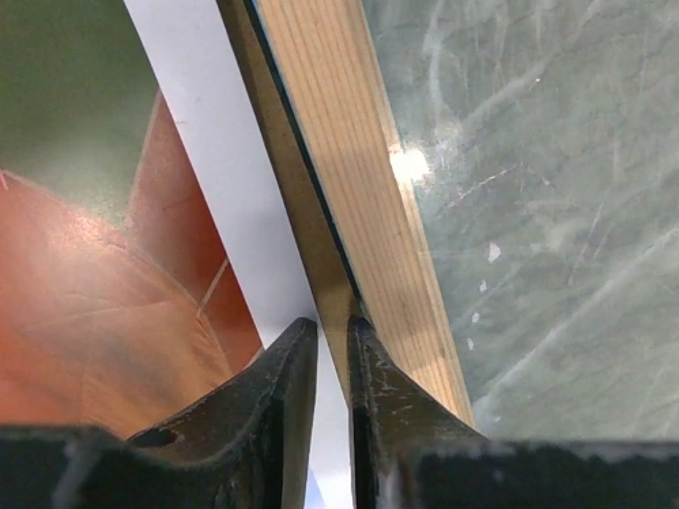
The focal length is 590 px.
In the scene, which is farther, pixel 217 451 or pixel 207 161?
pixel 207 161

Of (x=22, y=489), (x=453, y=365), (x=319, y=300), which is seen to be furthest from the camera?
(x=453, y=365)

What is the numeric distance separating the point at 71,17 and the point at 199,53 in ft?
0.074

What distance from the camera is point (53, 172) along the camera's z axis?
0.118m

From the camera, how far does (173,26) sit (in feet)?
0.357

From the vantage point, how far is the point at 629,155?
147 mm

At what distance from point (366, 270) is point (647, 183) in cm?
7.8

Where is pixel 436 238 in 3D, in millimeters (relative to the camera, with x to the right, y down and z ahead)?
(25, -4, 149)

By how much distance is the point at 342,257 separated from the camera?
14.2 centimetres

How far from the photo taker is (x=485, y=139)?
0.137 meters

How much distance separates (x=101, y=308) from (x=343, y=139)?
0.067 m

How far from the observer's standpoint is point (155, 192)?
0.124m

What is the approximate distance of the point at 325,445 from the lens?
175 mm

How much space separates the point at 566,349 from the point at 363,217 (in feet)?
0.277

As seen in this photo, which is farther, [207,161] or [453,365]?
[453,365]

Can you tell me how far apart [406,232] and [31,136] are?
3.27 inches

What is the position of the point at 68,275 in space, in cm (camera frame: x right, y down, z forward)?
(-6.0, 0.5, 13.0)

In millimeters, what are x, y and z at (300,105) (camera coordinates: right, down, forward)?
(-8, -31, 121)

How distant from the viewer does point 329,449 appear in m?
0.177

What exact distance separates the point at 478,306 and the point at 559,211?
0.034 meters

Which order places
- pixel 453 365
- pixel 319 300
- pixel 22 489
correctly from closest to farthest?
pixel 22 489, pixel 319 300, pixel 453 365

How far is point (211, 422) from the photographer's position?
80 mm

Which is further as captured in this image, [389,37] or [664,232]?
[664,232]
